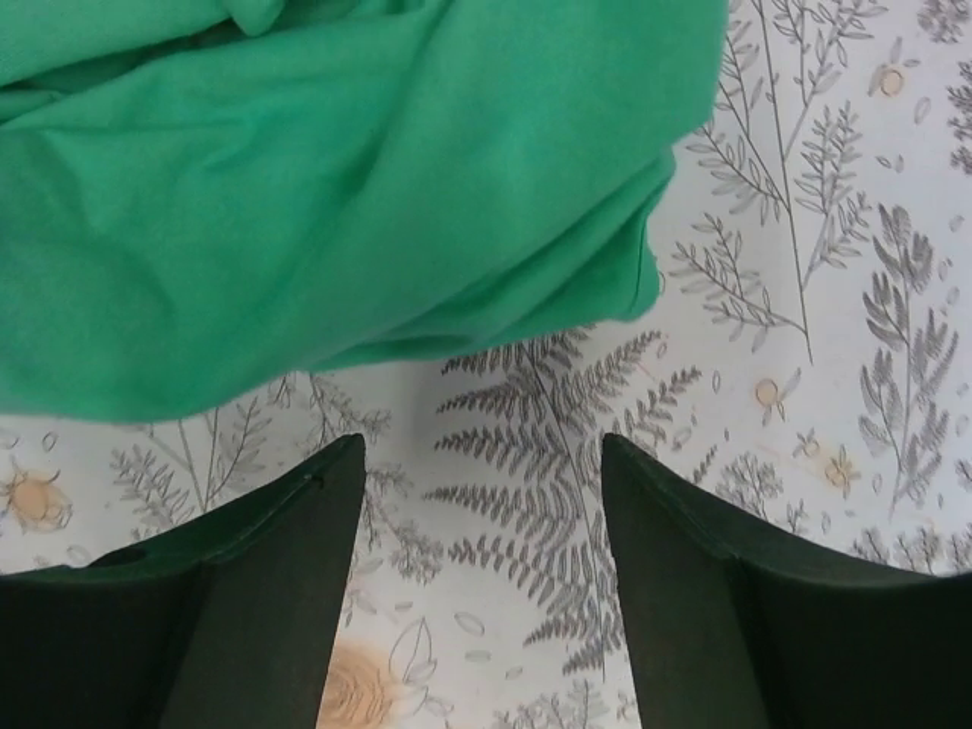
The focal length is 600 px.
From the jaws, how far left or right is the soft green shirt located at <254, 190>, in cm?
5.2 centimetres to the left
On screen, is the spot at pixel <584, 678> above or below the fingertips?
below
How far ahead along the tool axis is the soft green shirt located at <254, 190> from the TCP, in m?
about 0.039 metres
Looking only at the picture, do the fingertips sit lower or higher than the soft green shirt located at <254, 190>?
lower
